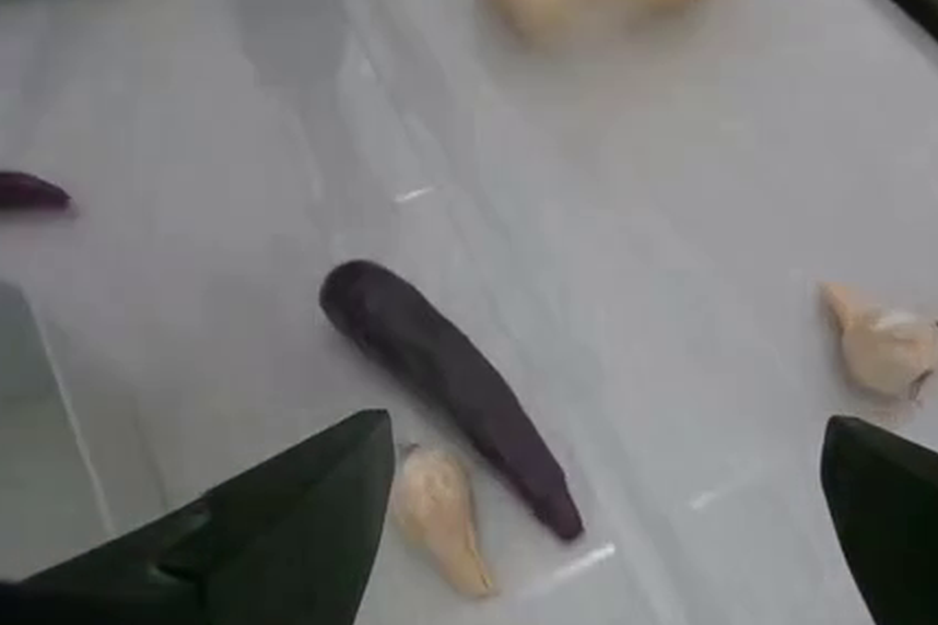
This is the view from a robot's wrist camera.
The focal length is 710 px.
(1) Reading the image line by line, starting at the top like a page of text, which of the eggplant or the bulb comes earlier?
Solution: The eggplant.
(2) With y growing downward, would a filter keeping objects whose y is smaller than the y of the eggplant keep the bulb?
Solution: No.
